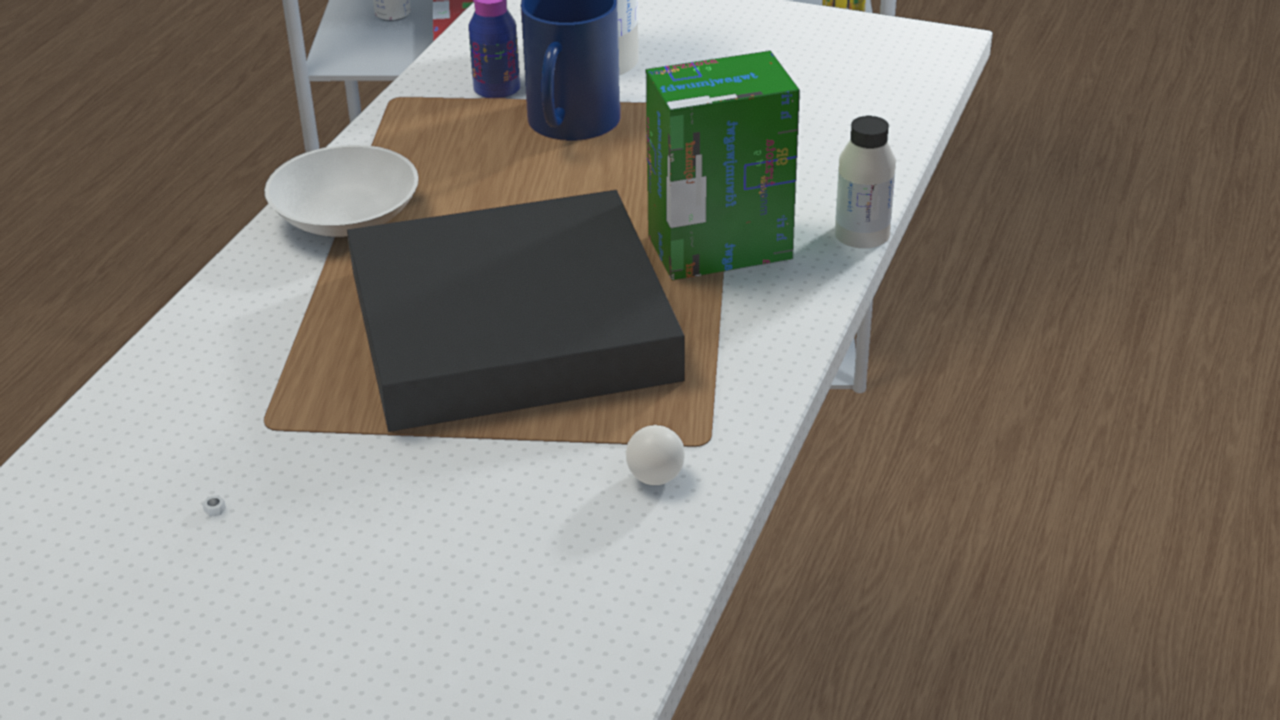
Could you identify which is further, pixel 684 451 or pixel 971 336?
pixel 971 336

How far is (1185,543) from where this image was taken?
247.7 centimetres

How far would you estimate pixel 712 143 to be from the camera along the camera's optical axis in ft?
4.296

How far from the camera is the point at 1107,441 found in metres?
2.656

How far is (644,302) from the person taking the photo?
50.41 inches

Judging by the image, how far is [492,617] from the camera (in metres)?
1.092

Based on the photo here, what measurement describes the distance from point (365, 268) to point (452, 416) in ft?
0.511

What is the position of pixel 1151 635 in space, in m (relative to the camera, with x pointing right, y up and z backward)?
(0.681, -0.367, -2.338)

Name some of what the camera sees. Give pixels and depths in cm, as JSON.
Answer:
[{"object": "nut", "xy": [213, 502], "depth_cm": 117.7}, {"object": "bottle", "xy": [494, 50], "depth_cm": 158.3}]

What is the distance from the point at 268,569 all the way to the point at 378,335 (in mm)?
204

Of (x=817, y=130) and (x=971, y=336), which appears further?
(x=971, y=336)

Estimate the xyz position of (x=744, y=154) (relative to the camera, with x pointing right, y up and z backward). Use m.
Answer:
(0.079, 0.155, -1.323)

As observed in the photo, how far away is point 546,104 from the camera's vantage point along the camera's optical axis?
4.884 feet

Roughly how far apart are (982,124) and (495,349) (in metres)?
2.355

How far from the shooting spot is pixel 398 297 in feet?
4.234

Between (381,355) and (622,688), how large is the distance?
32.4 cm

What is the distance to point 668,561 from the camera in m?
1.128

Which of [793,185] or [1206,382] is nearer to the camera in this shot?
[793,185]
